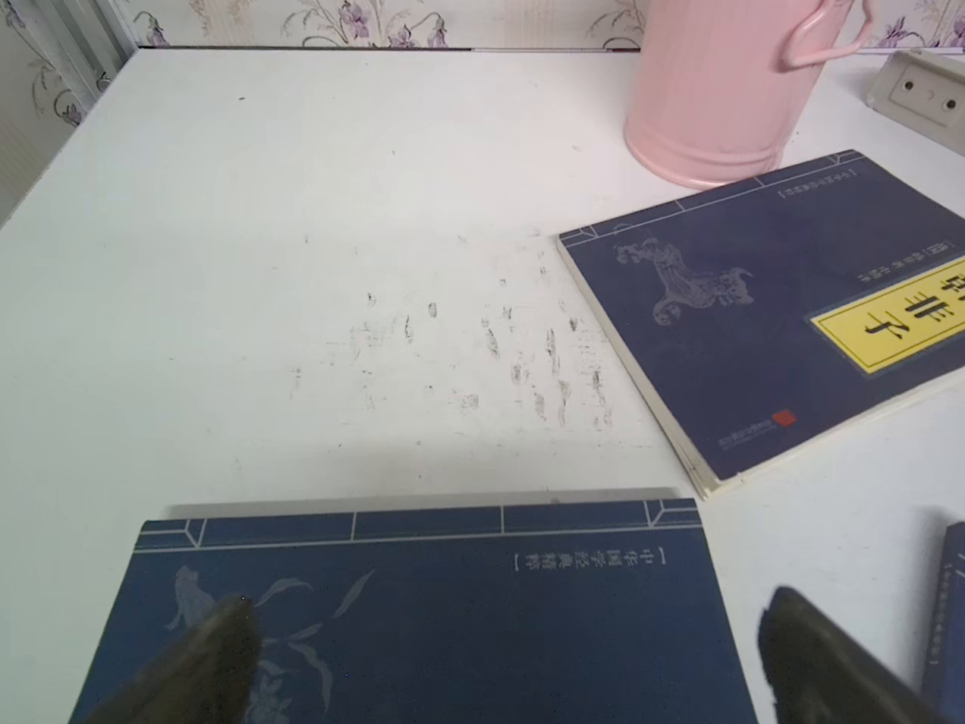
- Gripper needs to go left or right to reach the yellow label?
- right
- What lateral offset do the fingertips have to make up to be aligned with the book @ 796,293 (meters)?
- right by 0.125 m
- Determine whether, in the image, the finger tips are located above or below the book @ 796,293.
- below
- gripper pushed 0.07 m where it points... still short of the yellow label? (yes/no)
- yes
